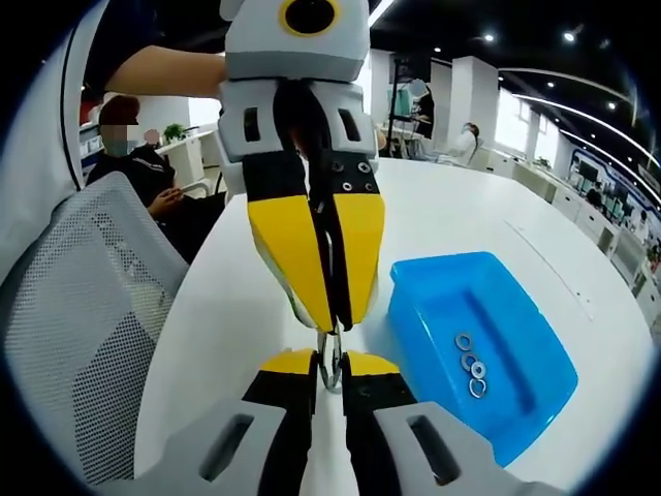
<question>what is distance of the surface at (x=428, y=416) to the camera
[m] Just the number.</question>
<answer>0.048</answer>
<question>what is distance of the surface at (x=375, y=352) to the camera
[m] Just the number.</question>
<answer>0.159</answer>
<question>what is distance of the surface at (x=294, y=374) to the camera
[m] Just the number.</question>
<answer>0.079</answer>
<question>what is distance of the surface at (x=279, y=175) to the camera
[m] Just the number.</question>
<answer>0.075</answer>
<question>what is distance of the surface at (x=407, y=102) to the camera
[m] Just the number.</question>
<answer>1.423</answer>
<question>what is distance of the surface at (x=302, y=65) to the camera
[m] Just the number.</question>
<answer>0.085</answer>
